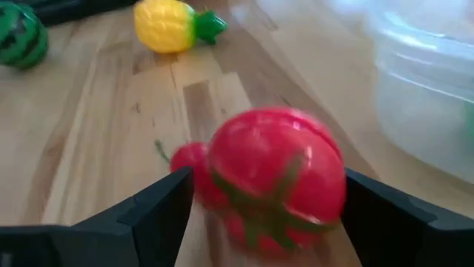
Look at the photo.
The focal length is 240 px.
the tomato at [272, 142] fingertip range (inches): 1.3
